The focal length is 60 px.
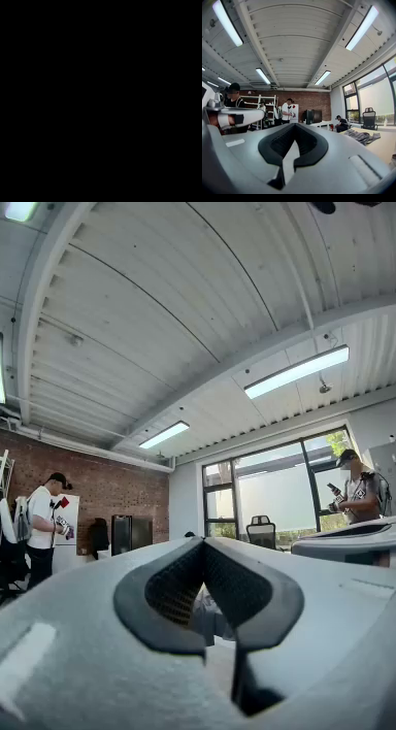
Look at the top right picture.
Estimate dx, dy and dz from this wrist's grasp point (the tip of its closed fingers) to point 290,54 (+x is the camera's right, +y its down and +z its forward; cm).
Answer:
(-22.2, -132.1, 135.4)

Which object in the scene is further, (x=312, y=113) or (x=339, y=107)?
(x=339, y=107)

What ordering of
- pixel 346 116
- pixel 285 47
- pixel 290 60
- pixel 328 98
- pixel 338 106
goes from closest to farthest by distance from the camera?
pixel 285 47
pixel 290 60
pixel 346 116
pixel 338 106
pixel 328 98

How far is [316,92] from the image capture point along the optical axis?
157.93 inches

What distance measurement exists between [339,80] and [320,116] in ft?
8.36

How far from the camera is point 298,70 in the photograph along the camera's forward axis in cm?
229.7

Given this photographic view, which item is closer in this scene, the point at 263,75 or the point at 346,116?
the point at 263,75

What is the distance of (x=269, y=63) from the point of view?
173.6cm

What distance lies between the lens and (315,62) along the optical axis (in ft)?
5.93

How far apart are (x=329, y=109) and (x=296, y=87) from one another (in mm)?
2851

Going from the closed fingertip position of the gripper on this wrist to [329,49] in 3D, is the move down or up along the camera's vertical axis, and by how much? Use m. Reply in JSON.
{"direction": "up", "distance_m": 1.249}

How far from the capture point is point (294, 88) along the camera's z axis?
11.124ft

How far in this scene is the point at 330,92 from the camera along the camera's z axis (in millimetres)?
4082

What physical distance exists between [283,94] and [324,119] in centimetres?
329.2

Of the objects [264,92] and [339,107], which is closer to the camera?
[339,107]

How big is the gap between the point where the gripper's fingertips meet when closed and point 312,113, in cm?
179.7

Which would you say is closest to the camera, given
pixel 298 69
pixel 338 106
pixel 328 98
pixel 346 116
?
pixel 298 69

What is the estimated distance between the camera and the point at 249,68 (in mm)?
1708

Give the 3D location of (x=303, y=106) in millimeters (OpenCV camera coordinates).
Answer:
(314, 635, 3715)

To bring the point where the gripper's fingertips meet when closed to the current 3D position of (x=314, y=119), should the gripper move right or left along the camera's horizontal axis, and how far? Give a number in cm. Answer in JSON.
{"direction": "right", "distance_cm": 53.5}

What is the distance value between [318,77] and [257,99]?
4.01 meters

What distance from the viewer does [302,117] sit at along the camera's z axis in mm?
3569

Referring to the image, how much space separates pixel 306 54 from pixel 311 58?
25.1cm

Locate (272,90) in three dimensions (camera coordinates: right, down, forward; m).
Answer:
(-1.862, -0.462, 3.718)

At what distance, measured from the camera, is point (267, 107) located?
3.11m

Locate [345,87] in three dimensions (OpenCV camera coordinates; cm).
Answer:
(286.8, -57.3, 293.3)

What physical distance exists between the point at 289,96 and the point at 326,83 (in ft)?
8.51
